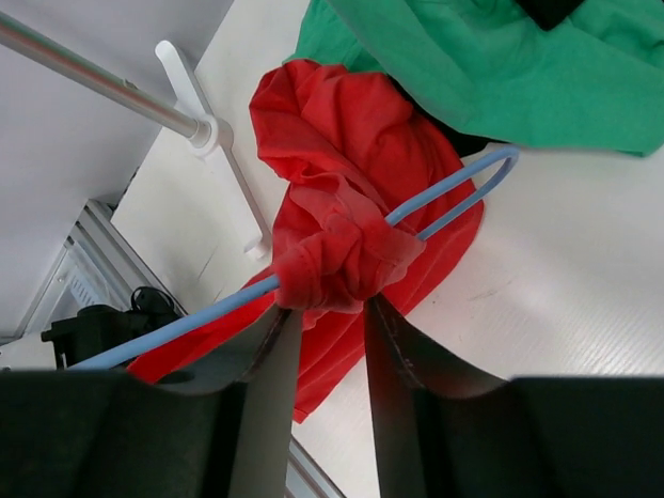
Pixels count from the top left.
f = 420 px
Find which of the point at (557, 25) and the point at (85, 104) lies farther from the camera.

The point at (85, 104).

What distance separates the point at (227, 5) from the camera, in cm?

59.9 cm.

Please determine whether the point at (178, 47) is closer to the camera than the point at (621, 165).

No.

